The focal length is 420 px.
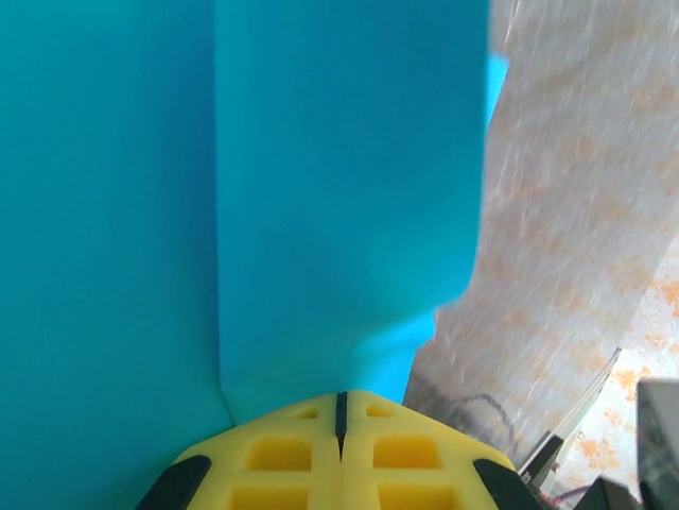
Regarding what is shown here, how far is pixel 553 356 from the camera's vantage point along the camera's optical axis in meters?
0.25

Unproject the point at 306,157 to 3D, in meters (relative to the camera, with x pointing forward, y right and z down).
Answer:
(0.061, -0.004, -0.014)

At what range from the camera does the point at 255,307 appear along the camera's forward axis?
0.07 m

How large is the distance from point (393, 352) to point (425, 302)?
1.4cm

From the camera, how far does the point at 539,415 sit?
313mm

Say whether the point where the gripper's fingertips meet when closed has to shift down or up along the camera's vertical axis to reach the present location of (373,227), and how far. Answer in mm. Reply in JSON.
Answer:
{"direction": "up", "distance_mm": 40}

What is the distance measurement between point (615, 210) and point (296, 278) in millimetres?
206

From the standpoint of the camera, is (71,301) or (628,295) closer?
(71,301)

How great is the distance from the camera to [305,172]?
0.06 metres

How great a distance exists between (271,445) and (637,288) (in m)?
0.46

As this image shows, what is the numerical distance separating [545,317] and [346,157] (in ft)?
0.57

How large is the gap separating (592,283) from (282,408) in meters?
0.23

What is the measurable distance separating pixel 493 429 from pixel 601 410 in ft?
1.68

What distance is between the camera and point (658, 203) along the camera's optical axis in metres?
0.29

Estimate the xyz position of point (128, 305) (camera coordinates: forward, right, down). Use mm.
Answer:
(52, -26, 6)

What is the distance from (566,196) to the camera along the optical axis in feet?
0.48

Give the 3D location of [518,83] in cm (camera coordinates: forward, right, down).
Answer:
(9.3, 4.2, -3.9)

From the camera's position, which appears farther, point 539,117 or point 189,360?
point 539,117

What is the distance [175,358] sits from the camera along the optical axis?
60 millimetres

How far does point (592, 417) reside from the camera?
0.62 meters

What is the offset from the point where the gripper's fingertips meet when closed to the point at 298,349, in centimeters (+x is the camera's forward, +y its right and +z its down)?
(-1.6, -0.8, -1.7)

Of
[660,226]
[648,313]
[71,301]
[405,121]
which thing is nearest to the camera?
[71,301]

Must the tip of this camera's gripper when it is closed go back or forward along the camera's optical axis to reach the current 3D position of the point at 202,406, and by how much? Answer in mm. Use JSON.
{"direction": "back", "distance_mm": 26}

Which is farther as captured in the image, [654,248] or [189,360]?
[654,248]

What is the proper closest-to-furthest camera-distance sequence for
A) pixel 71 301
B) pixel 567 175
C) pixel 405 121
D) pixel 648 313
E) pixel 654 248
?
pixel 71 301
pixel 405 121
pixel 567 175
pixel 654 248
pixel 648 313

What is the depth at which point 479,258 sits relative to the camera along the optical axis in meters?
0.12

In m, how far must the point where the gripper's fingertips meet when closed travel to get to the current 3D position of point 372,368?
0.01
